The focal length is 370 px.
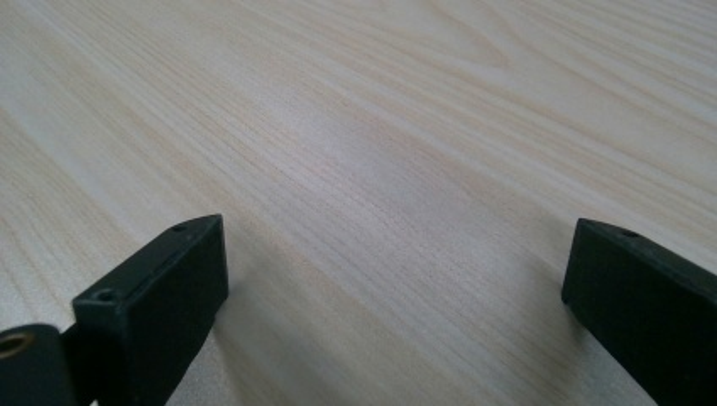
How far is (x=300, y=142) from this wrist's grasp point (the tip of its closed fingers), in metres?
0.040

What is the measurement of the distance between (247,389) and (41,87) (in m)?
0.134

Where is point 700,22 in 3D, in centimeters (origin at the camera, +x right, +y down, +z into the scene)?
(14.1, -7.4, 15.1)

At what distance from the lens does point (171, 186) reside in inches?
4.49

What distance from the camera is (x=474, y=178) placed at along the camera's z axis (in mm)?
116

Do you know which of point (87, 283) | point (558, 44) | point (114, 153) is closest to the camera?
point (87, 283)

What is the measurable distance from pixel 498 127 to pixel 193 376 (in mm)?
117

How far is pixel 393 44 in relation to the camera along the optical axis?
144 millimetres

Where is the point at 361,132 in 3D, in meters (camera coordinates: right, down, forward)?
(0.001, -0.024, 0.124)

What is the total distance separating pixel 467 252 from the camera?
104 mm

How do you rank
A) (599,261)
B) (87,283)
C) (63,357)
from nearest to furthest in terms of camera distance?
(63,357)
(599,261)
(87,283)

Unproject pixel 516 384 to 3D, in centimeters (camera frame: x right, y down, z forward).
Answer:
(3.9, 4.4, 8.9)

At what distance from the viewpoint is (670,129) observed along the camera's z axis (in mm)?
125

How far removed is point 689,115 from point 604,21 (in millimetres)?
53

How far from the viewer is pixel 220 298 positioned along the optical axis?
0.094 metres

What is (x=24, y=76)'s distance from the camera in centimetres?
13.7

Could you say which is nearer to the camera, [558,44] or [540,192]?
[540,192]

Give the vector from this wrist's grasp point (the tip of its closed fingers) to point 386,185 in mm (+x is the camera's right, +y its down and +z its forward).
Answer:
(0, -12, 2)

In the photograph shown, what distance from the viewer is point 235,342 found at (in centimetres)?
9.3

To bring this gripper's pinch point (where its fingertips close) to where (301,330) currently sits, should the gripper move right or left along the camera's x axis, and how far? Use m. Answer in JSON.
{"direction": "left", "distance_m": 0.023}

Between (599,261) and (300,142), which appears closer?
(599,261)

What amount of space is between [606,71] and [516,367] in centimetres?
11.6

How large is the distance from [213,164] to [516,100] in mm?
107

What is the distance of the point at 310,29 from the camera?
14.9 centimetres

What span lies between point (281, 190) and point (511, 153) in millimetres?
75

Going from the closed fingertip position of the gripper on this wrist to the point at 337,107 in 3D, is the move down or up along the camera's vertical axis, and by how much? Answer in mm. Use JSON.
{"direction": "up", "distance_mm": 40}

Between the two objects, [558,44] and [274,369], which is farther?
[558,44]
